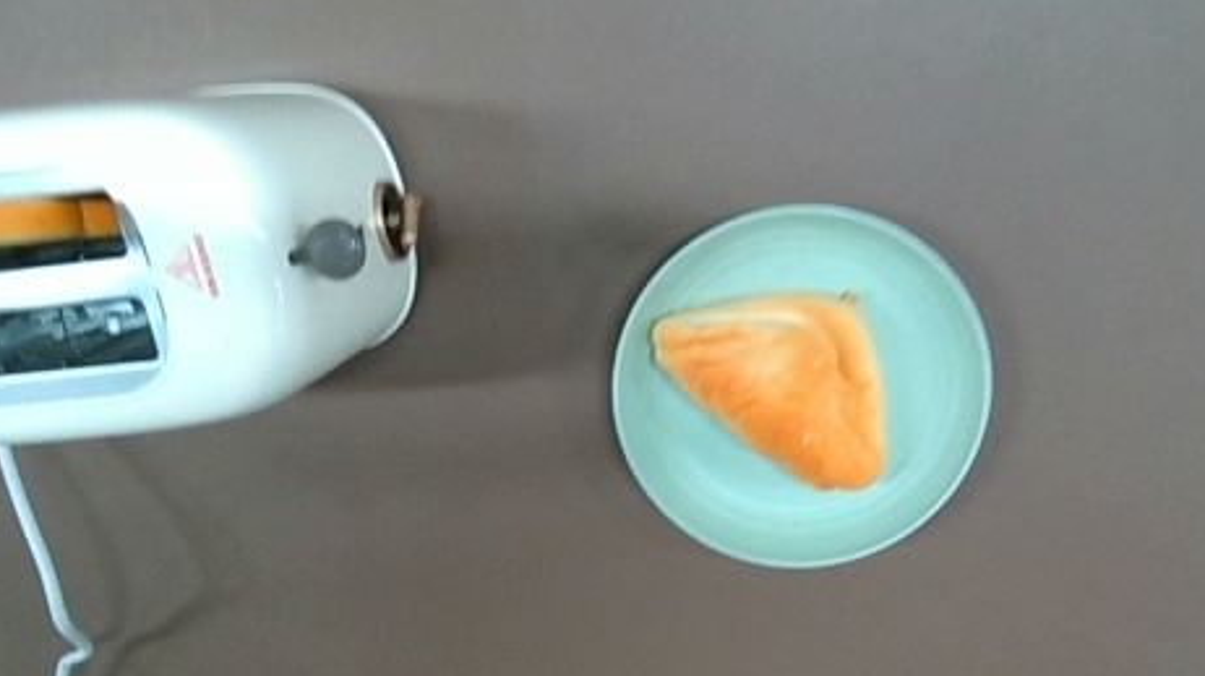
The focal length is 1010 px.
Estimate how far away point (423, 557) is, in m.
0.605
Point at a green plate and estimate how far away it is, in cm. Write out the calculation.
Location: (726, 494)
Endpoints: (614, 387), (989, 387)
Apparent span = 989 − 614 = 375 px
Actual span ≈ 20.0 cm
Depth = focal length × actual span ÷ apparent span = 1010 × 20.0 ÷ 375 = 53.9 cm
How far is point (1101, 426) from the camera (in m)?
0.550
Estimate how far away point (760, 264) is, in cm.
52.4
